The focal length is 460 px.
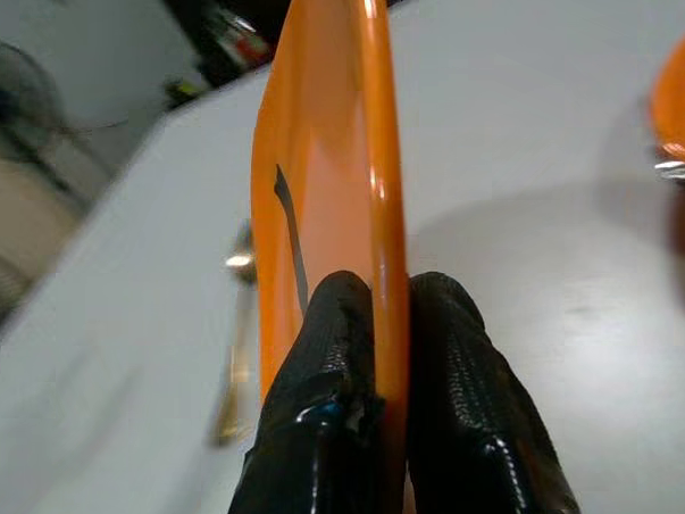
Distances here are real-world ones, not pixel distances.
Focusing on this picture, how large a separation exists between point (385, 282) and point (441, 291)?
0.02m

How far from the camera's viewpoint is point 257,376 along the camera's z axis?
10.71 inches

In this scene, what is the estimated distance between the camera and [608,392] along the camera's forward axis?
174 millimetres

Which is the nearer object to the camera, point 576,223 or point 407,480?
point 407,480

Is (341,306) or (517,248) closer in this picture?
(341,306)

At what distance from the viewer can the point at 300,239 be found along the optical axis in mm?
184

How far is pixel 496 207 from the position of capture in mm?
272

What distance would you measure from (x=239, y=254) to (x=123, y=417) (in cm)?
13.7

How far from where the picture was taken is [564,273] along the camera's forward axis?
220 millimetres

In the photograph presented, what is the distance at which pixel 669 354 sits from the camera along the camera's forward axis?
0.17 meters

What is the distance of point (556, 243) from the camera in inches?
9.23

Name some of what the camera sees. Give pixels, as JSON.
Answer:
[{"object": "plate", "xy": [324, 152]}]

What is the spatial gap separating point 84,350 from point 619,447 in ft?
1.36

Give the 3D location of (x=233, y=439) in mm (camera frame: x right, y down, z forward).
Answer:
(-59, 99, 250)

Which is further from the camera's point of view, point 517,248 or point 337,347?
point 517,248

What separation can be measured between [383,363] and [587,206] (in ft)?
0.72

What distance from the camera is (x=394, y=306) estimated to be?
65 millimetres

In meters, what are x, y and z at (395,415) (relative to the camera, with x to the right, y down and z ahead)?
(0.007, 0.022, 0.064)
